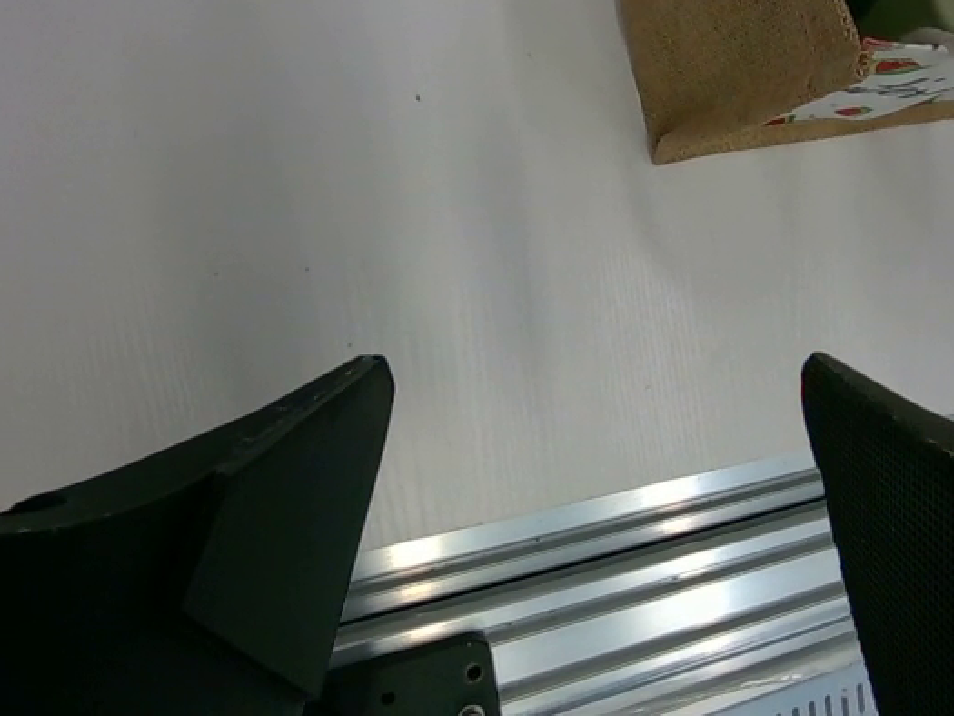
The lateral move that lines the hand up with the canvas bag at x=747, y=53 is 6.4 centimetres right.
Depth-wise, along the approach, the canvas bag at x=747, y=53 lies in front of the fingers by 18.0 centimetres.
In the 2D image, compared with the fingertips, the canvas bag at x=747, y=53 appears higher.
